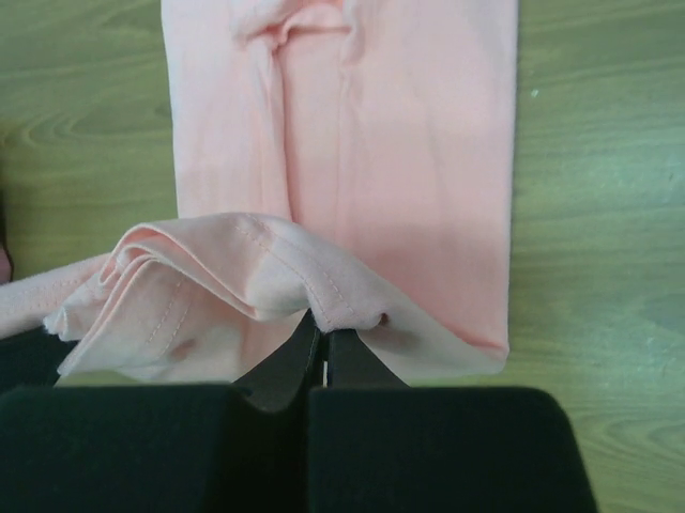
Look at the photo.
more distant of point x=10, y=312 / point x=0, y=179 ... point x=0, y=179
more distant of point x=587, y=59 / point x=11, y=369 ... point x=587, y=59
more distant of point x=436, y=221 / point x=246, y=124 ... point x=246, y=124
